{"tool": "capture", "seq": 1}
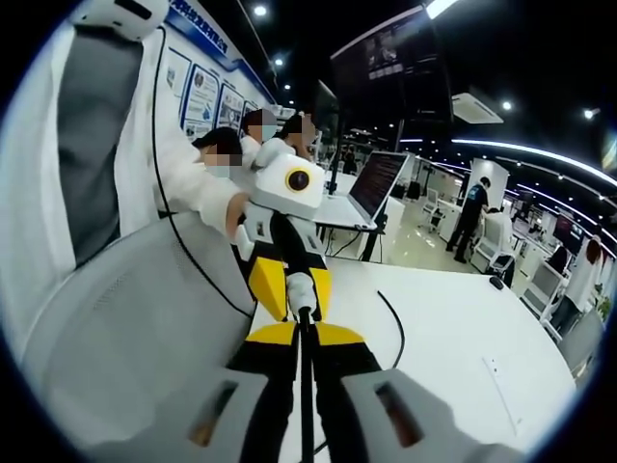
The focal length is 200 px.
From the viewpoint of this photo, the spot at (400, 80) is 42.6 centimetres away.
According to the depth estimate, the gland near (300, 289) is 14.2 centimetres from the camera.
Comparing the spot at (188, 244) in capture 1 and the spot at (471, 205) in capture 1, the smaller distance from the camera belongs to the spot at (188, 244) in capture 1.
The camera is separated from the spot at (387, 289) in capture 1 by 55.8 centimetres.
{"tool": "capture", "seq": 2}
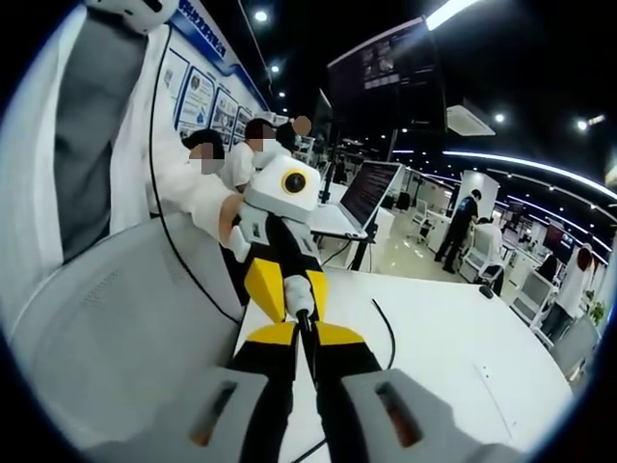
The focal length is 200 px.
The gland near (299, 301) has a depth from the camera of 12.9 centimetres.
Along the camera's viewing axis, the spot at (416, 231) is 411.4 centimetres out.
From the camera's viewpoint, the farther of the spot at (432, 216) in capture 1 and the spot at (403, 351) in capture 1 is the spot at (432, 216) in capture 1.
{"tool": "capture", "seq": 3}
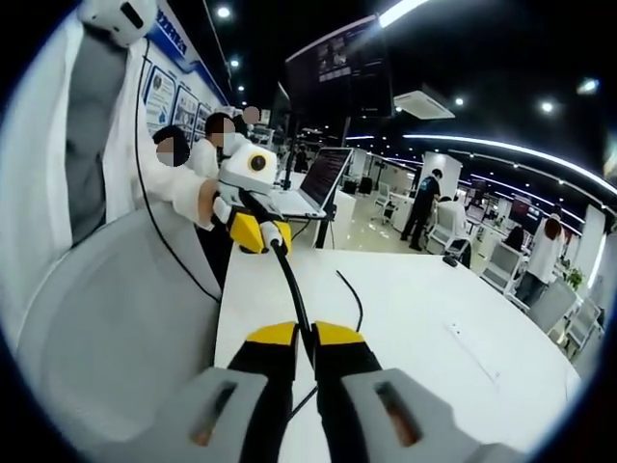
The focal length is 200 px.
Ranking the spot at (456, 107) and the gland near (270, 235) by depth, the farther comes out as the spot at (456, 107).
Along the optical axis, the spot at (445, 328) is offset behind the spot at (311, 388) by 16.5 centimetres.
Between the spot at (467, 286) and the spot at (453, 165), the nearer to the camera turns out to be the spot at (467, 286).
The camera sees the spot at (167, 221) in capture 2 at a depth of 23.8 centimetres.
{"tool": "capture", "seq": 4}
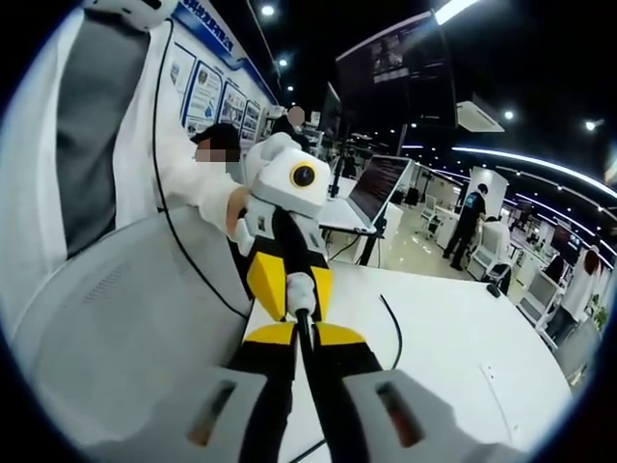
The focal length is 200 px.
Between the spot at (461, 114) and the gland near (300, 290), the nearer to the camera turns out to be the gland near (300, 290).
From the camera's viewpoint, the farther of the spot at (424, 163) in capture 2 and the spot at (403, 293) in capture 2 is the spot at (424, 163) in capture 2.
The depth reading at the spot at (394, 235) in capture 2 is 409.8 centimetres.
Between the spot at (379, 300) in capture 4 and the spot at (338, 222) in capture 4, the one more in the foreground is the spot at (379, 300) in capture 4.
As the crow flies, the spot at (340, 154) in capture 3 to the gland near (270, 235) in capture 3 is 57.8 centimetres.
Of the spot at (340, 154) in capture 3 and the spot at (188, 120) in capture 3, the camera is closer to the spot at (340, 154) in capture 3.
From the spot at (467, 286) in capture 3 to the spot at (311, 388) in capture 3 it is 80.7 centimetres.
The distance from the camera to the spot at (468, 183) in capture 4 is 428.8 centimetres.
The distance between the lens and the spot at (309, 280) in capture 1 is 15.2 centimetres.
